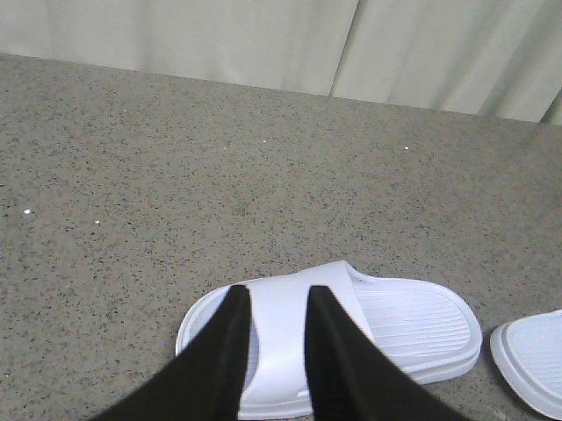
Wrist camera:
If the end effector travels 9.5 in straight along where it's pointed, does it stop short of the slipper located at [418, 322]? True or false?
false
Please give the horizontal and the vertical move that line up the jaws with the slipper located at [418, 322].
right: 4.2 in, down: 5.4 in
